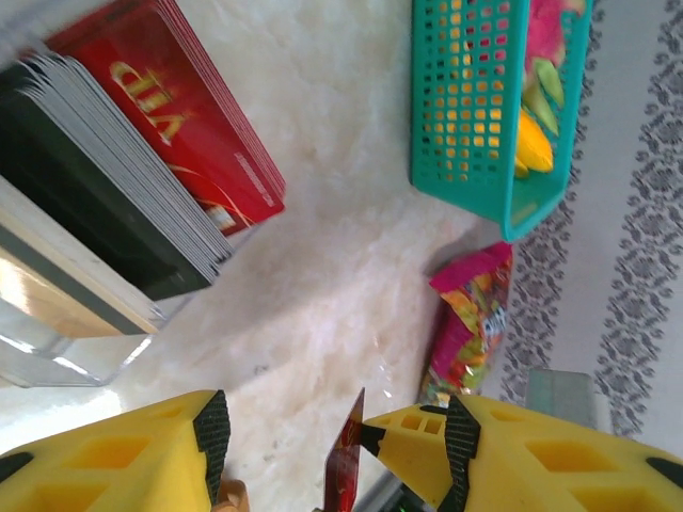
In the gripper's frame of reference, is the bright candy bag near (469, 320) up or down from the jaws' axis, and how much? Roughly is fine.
down: 0.19 m
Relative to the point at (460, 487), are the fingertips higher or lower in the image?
higher
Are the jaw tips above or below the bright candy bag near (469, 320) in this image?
below
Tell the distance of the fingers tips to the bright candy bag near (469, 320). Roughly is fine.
around 0.40 m
